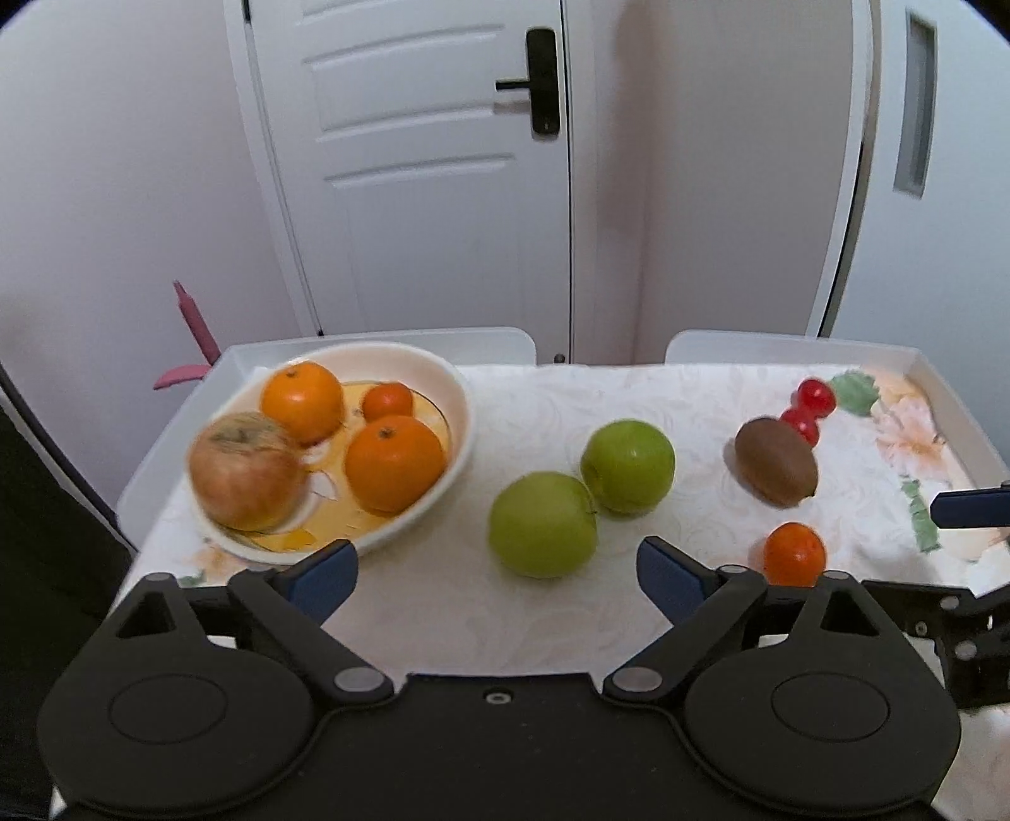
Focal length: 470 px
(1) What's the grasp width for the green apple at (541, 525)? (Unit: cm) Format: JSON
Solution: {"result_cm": 5.2}
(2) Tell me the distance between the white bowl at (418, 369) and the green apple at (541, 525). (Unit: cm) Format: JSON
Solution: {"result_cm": 17.8}
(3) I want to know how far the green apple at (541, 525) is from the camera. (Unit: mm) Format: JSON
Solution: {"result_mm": 216}
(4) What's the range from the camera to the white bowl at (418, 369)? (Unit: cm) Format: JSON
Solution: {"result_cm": 34.6}
